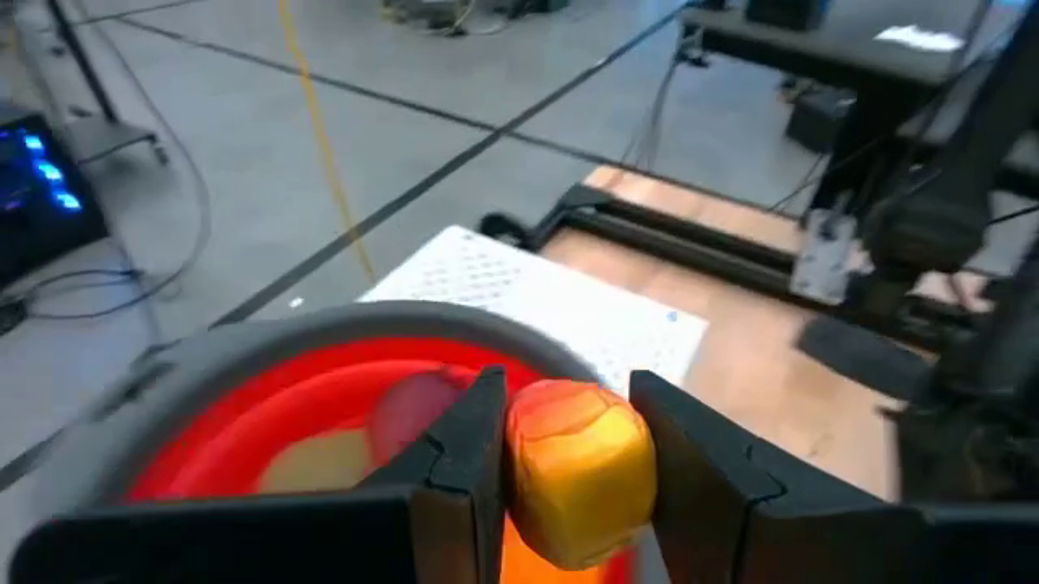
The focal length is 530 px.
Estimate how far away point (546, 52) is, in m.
3.763
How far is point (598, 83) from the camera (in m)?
3.337
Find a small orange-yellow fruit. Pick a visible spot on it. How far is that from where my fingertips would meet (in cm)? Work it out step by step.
Where the fingertips would meet: at (572, 389), depth ≈ 11.0 cm
Small orange-yellow fruit: at (582, 459), depth ≈ 8.4 cm
Forward = object depth − fingertip depth = 8.4 − 11.0 = -2.6 cm
Right of the fingertips ≈ -0.1 cm
Down from the fingertips ≈ 0.7 cm
Straight-line distance = √(forward² + right² + down²) = √((-2.6)² + (-0.1)² + 0.7²) = 2.7 cm
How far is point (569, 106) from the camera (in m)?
3.073
